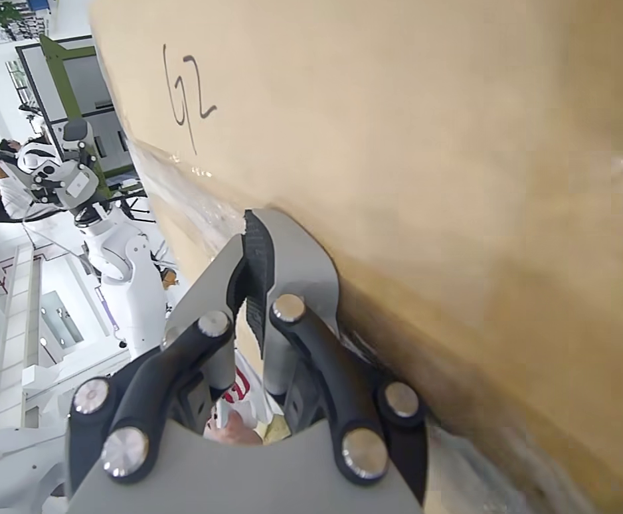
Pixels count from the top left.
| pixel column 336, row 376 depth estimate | 73 millimeters |
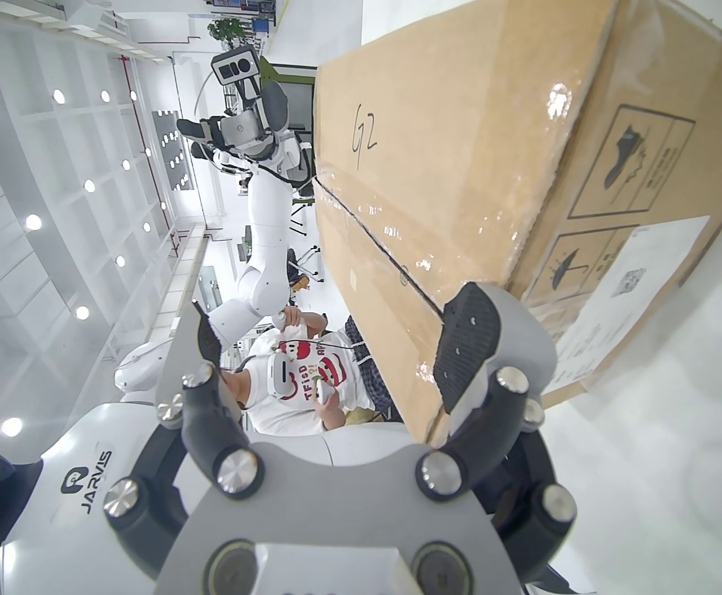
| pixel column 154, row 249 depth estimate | 5727 millimeters |
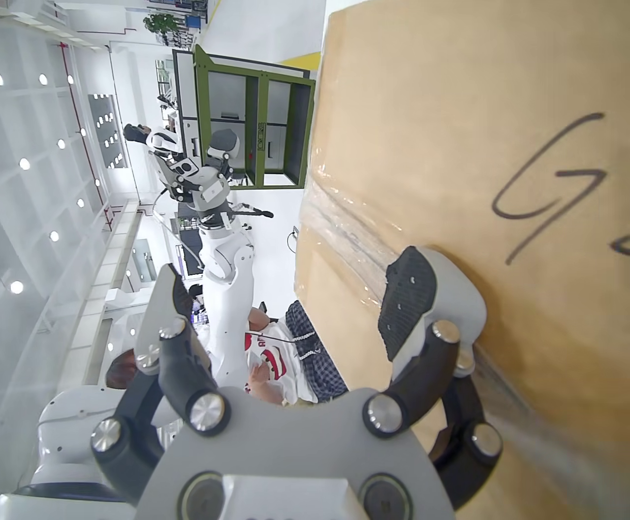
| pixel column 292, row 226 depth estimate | 2242 millimeters |
